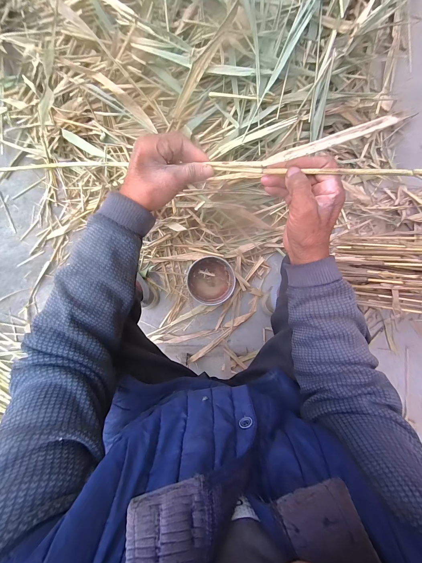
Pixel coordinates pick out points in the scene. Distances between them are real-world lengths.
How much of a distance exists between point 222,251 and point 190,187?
24.3 centimetres

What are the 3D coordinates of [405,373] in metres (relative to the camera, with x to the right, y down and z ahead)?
(0.706, 0.332, 0.848)

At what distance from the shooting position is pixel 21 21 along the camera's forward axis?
719 mm

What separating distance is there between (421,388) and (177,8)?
1.366 metres

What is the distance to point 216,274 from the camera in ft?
2.740

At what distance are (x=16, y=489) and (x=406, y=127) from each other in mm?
1197

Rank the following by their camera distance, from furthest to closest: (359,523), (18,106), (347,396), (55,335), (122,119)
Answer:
(18,106) > (122,119) > (347,396) > (55,335) > (359,523)

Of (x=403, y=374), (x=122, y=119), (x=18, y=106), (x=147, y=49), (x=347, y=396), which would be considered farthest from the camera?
(x=403, y=374)

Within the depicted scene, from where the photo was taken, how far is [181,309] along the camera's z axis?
2.787 feet

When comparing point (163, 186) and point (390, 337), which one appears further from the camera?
point (390, 337)

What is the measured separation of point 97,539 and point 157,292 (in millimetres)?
709

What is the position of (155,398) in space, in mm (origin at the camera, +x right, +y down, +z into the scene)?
(-95, 202, 402)

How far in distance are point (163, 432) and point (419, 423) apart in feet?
3.548

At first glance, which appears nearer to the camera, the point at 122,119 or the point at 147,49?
the point at 147,49

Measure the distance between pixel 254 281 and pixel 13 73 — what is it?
1018 millimetres

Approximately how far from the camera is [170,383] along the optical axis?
1.346 feet

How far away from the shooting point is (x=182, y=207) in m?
0.719

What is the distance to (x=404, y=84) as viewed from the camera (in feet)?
2.480

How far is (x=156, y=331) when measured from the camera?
0.853 m

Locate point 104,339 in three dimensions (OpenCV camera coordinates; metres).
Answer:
(-0.144, 0.077, 0.315)

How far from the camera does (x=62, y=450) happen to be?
20.6 cm

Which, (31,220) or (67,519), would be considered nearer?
(67,519)

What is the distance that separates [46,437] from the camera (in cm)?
20.1
